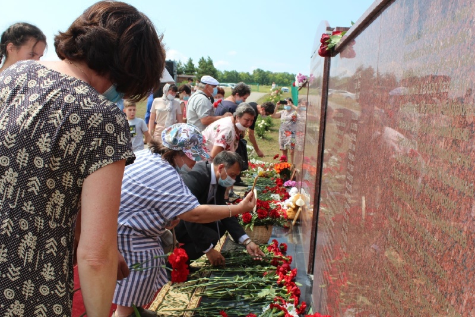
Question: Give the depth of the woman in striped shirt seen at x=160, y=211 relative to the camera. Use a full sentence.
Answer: The picture puts the woman in striped shirt seen at x=160, y=211 at a depth of 3.94 meters.

